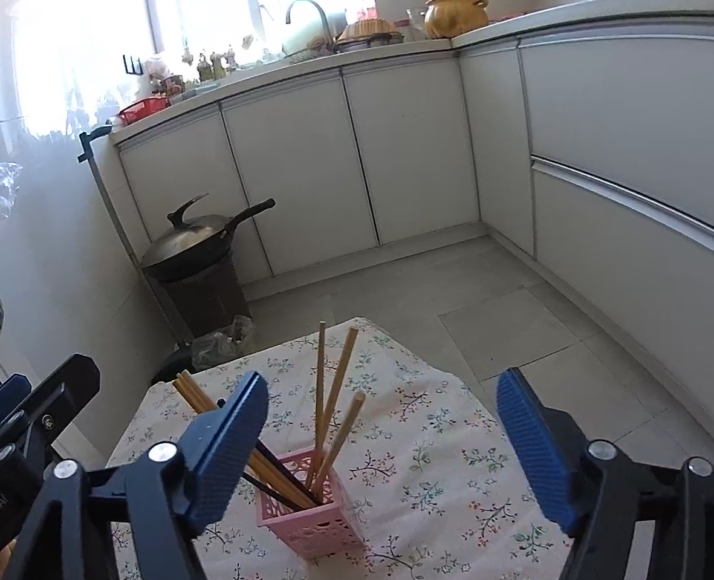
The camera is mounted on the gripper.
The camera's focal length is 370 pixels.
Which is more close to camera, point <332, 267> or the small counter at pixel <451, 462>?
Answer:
the small counter at pixel <451, 462>
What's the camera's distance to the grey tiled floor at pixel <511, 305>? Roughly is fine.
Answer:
103 centimetres
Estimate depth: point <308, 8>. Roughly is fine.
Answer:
122 centimetres
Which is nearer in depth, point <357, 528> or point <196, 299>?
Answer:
point <357, 528>
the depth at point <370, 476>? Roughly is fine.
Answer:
40 centimetres
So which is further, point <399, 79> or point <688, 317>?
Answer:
point <399, 79>
